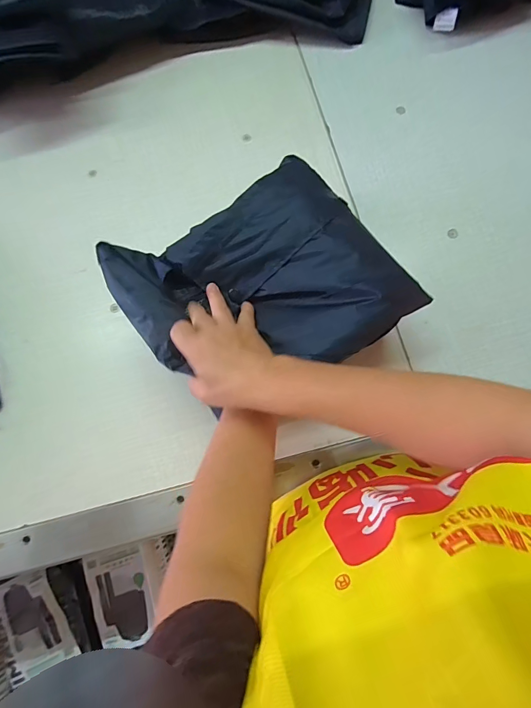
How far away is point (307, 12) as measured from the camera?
573 mm

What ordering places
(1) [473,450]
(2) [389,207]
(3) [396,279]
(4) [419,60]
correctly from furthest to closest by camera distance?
(4) [419,60] → (2) [389,207] → (3) [396,279] → (1) [473,450]

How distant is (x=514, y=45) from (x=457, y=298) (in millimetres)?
438

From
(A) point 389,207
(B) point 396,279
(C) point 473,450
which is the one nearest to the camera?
(C) point 473,450

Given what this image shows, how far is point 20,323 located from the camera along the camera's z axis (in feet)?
1.649

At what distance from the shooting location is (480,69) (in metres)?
0.577

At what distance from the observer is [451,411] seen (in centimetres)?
27.7

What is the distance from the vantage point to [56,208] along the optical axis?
0.545 metres

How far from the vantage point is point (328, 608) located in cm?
18.9

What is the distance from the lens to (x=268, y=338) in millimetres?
377

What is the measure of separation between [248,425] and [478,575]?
0.230m

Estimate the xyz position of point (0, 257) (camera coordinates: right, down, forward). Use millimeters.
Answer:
(-375, -136, 526)

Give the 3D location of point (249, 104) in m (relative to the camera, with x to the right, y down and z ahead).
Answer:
(-0.025, -0.386, 0.576)

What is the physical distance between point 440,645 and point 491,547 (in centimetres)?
4.6

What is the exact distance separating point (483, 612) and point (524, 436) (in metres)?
0.145

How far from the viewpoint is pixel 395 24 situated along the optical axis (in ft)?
2.006

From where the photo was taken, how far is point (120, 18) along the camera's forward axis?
0.532 metres

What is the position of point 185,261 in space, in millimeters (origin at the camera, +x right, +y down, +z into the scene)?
(-87, -101, 403)

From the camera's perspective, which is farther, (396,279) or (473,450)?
(396,279)

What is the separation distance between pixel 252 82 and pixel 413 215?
12.96 inches

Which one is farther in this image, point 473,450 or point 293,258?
point 293,258

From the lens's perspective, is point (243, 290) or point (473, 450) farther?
point (243, 290)

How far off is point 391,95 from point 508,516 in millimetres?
635
